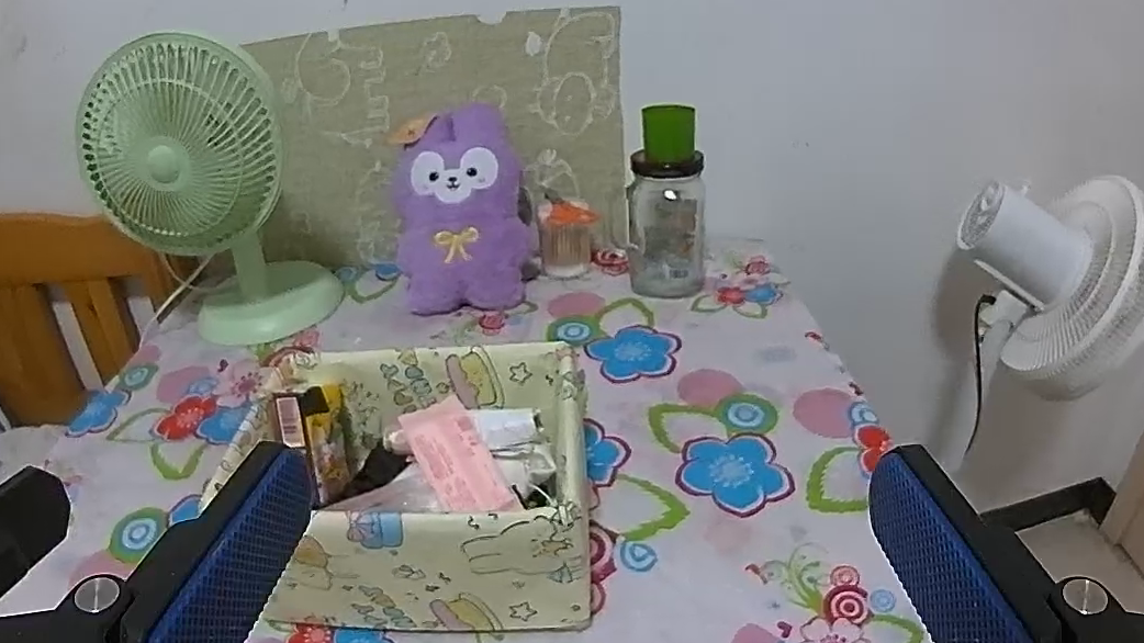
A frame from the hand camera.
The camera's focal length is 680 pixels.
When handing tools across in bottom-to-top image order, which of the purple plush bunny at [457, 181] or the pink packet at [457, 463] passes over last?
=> the purple plush bunny
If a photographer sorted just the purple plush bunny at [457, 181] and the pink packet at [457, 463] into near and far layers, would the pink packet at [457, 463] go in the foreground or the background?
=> the foreground
